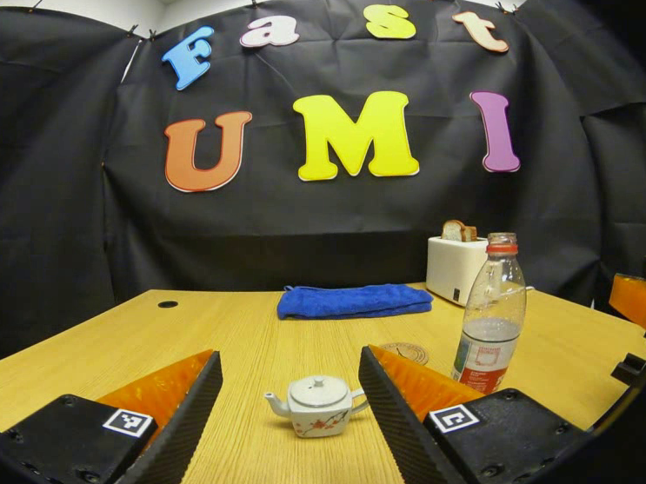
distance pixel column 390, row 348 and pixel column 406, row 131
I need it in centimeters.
62.8 centimeters
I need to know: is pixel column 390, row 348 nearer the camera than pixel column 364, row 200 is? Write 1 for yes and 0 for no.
1
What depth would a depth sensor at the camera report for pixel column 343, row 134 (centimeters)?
71.6 centimeters
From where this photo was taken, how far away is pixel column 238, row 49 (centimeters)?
74.0 centimeters
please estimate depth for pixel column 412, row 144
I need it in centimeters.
70.4 centimeters
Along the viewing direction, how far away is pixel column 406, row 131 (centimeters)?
70.2 centimeters
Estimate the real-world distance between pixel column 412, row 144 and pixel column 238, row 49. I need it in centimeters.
72.6 centimeters
